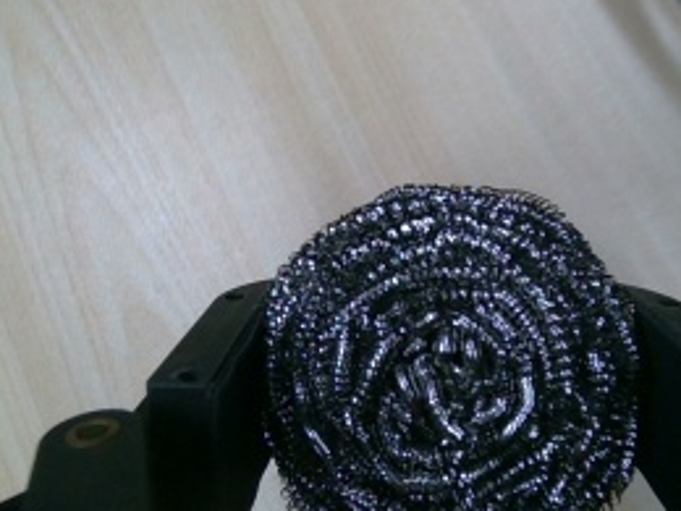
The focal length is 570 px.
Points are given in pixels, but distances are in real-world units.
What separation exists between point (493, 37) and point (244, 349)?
11.3 centimetres

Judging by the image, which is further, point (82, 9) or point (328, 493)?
point (82, 9)

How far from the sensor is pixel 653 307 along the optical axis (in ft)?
0.270

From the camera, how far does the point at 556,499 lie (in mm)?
72

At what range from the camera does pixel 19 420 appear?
0.161 metres

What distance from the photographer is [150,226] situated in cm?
16.1

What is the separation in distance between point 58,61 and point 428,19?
0.345ft

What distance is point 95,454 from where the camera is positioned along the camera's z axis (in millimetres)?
64

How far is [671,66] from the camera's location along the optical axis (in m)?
0.141

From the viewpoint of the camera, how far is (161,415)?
0.227 ft

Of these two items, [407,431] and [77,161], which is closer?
[407,431]

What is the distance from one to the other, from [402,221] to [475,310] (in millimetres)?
16

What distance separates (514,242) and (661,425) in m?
0.033

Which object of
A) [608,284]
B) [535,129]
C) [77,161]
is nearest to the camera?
[608,284]

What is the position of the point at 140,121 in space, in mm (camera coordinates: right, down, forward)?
(-55, -37, 165)

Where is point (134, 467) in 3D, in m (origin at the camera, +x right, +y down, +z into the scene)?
(-0.022, 0.023, 0.061)

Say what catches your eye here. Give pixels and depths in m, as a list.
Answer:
- round steel-wool scourer (449, 383): 0.074 m

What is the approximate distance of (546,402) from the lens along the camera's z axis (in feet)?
0.239
